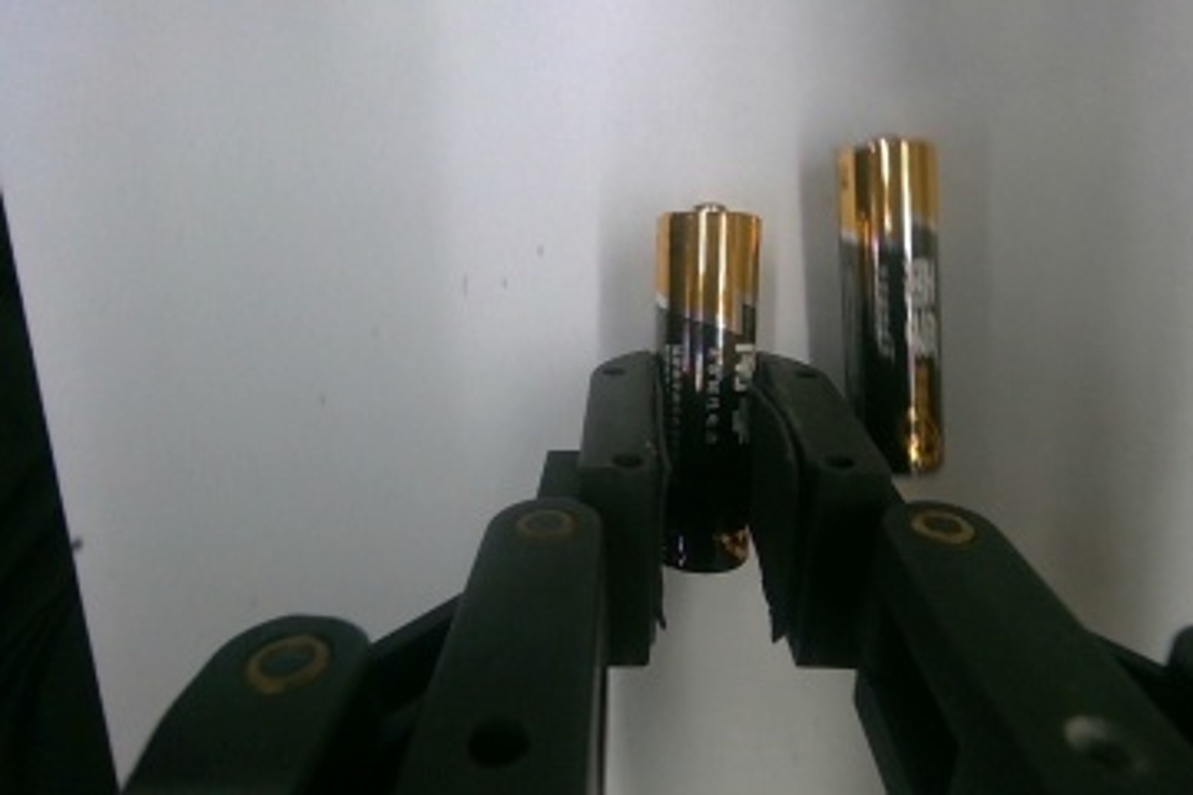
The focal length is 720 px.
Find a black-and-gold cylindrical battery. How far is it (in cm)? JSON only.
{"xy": [707, 240], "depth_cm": 8.9}
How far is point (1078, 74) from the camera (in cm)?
11.3
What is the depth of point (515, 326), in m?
0.117
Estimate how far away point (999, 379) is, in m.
0.119
